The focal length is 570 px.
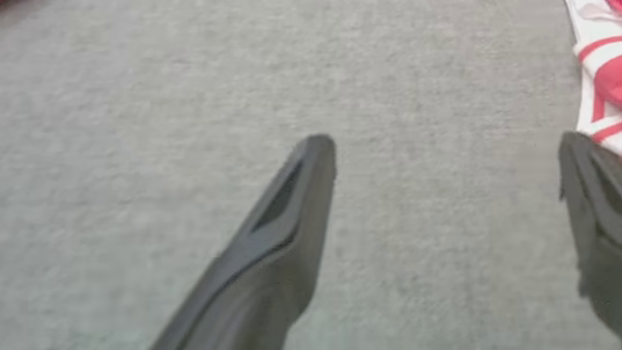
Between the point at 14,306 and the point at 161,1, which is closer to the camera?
the point at 14,306

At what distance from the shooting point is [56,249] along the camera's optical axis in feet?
0.518

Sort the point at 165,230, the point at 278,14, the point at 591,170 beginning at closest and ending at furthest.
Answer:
1. the point at 591,170
2. the point at 165,230
3. the point at 278,14

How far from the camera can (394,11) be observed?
21.1cm

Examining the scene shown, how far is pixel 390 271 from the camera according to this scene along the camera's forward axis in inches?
5.71

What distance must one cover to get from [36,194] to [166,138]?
34mm

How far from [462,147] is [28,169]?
0.120 metres

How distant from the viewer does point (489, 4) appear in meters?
0.212

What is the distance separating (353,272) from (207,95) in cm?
7.7

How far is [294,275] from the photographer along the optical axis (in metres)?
0.085

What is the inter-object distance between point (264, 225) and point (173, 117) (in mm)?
104

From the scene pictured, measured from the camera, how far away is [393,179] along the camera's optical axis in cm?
16.1

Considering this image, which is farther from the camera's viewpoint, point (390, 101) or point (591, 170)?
point (390, 101)

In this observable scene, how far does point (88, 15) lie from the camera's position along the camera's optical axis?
219mm

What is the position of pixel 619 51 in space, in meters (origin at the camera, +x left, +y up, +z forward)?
(-0.097, 0.039, 0.163)

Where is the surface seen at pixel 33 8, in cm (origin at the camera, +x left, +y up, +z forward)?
(9.8, 6.1, 22.4)

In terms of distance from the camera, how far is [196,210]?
16.1 centimetres

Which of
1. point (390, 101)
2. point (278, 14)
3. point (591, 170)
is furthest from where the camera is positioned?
point (278, 14)

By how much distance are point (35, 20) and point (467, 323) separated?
181 millimetres

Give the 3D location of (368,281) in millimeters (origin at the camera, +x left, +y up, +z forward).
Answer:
(-15, -26, 144)

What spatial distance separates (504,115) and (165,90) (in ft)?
0.351

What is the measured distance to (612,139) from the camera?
154mm

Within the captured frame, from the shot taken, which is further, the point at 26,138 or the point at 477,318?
the point at 26,138
